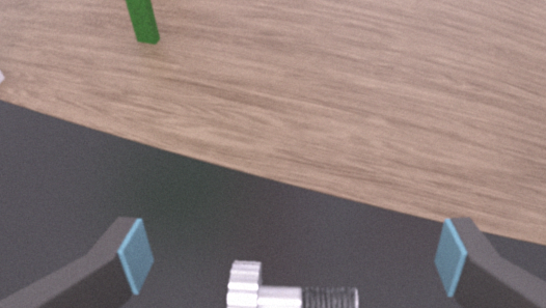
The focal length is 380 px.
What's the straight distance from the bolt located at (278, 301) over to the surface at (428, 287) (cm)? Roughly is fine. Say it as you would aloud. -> Nine centimetres
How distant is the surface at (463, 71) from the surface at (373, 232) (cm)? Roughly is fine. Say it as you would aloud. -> One hundred thirty-seven centimetres
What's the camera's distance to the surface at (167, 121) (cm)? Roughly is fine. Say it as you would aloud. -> One hundred nineteen centimetres
